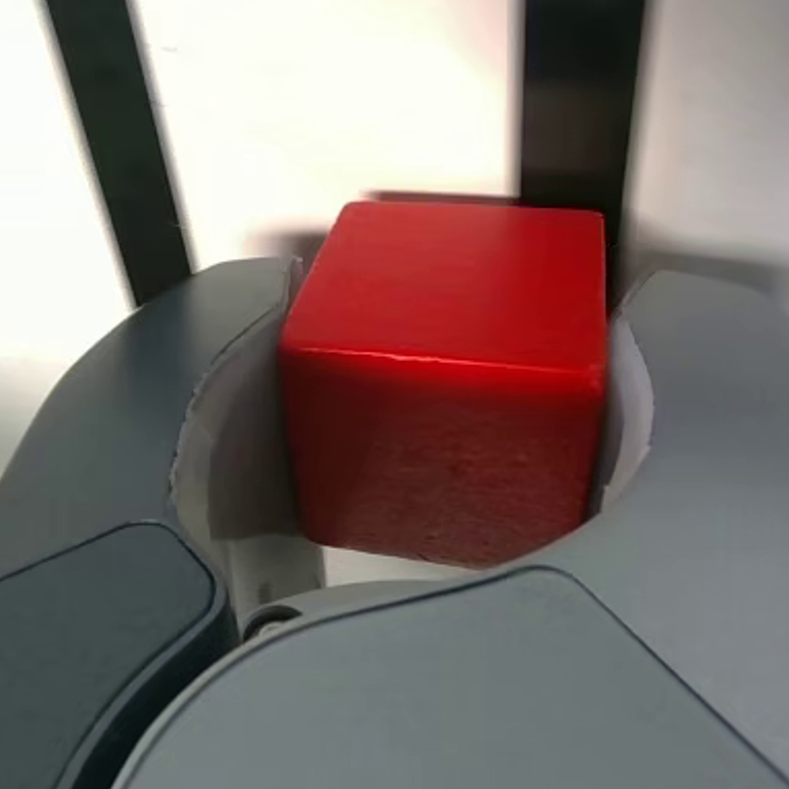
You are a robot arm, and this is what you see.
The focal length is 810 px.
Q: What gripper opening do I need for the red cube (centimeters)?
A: Roughly 3.9 centimetres
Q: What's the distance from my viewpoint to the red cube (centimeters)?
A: Roughly 9.8 centimetres
